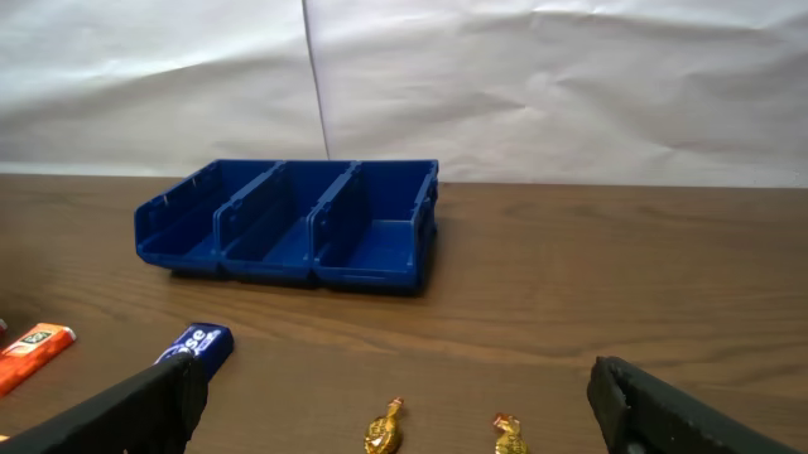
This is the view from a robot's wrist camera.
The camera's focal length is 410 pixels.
Which horizontal direction does the gold candy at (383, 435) take toward the binned orange box at (48, 338) in this image, right or left?
A. right B. left
Answer: B. left
To end up at the blue box at (273, 221), does the gold candy have to move farther from the camera or closer to it?
A. closer B. farther
Answer: B. farther
In relation to the blue box at (273, 221), is the binned orange box at (48, 338) right or left in the image?
A. left B. right
Answer: A. left
Does a forward translation of 360 millimetres carry the gripper's fingertips past the point level with the binned orange box at (48, 338)?
A. No B. Yes
Answer: B. Yes
